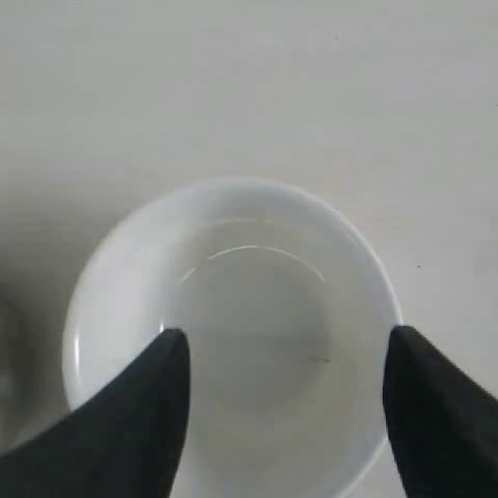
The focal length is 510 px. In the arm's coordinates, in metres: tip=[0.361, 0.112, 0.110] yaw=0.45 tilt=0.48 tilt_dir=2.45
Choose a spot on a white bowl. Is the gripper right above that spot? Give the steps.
White bowl: at (277, 291)
Where the gripper would land: (335, 318)
Offset right in the picture: about -0.027 m
Offset up in the picture: about 0.011 m
Picture right, in the arm's axes = (cos(yaw), sin(yaw)) = (cos(0.45), sin(0.45)) = (0.900, 0.435)
Picture up, in the arm's axes = (-sin(yaw), cos(yaw)) = (-0.435, 0.900)
Move = offset right * picture right + offset up * picture up = -0.027 * (0.900, 0.435) + 0.011 * (-0.435, 0.900) = (-0.029, -0.002) m
Target = tip + move = (0.361, 0.112) + (-0.029, -0.002) = (0.332, 0.110) m
Distance to move = sqrt((-0.029)^2 + (-0.002)^2) = 0.029 m
Lined up (within 0.02 m)? 0.029 >= 0.02, so no
